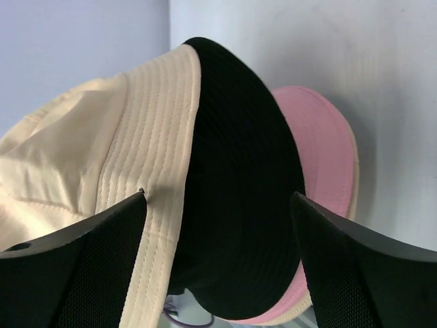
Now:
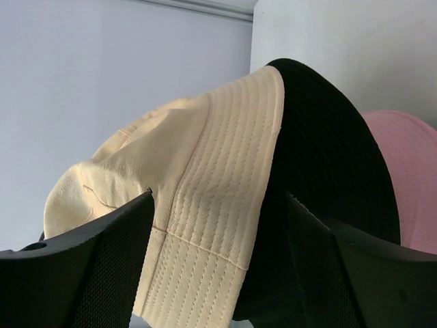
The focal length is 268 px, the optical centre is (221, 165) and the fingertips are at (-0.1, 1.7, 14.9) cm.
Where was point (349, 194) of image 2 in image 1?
[264, 163]
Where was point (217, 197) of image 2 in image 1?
[143, 177]
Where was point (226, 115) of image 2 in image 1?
[145, 95]
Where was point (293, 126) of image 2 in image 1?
[210, 103]
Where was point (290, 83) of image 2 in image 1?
[207, 62]
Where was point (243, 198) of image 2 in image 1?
[168, 175]
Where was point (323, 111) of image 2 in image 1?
[238, 90]
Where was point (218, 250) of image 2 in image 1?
[149, 227]
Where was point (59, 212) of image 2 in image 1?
out of view
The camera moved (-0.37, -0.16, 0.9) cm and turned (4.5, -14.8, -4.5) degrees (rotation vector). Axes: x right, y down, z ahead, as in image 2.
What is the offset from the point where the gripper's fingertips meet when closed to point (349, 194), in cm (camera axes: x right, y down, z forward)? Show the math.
Same point in image 1: (264, 163)
Lens distortion: small, but the parallax is too slight for a reliable depth
Depth ≈ 17.0 cm
Right of the camera = (x − centre x) × depth / focal length = (349 − 221) × 17.0 / 268 = 8.1 cm
Down from the camera = (y − centre y) × depth / focal length = (194 − 165) × 17.0 / 268 = 1.8 cm
Offset = (right, down, depth) − fingertips = (8.1, 1.8, 17.0) − (-0.1, 1.7, 14.9) = (8.2, 0.1, 2.1) cm
Would the fingertips close on that exact spot? no
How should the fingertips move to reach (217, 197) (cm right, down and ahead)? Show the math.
Same point in image 1: (143, 177)
Lens distortion: small
Corrected for the turn = (143, 177) rotated by (-4.5, 14.8, 4.5) degrees = (213, 194)
Disparity in x = 213 − 217 = -4 px, too small to triangulate
Depth ≈ 16.1 cm
Right of the camera = (x − centre x) × depth / focal length = (217 − 221) × 16.1 / 268 = -0.2 cm
Down from the camera = (y − centre y) × depth / focal length = (197 − 165) × 16.1 / 268 = 1.9 cm
Offset = (right, down, depth) − fingertips = (-0.2, 1.9, 16.1) − (-0.1, 1.7, 14.9) = (-0.1, 0.2, 1.2) cm
Would the fingertips close on that exact spot? maybe
